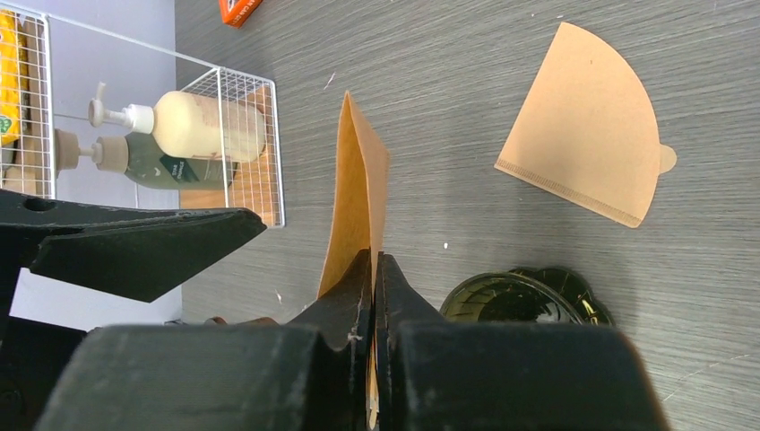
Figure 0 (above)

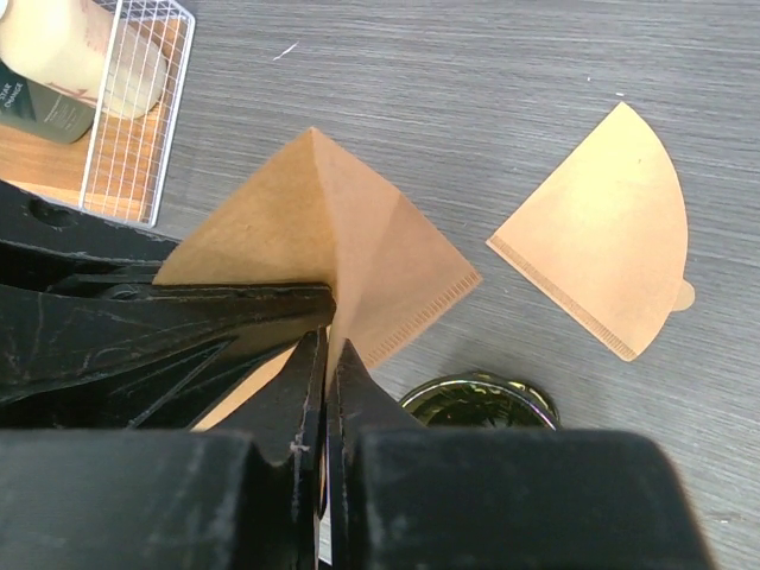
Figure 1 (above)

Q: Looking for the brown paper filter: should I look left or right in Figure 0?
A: right
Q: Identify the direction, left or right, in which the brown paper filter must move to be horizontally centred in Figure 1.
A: left
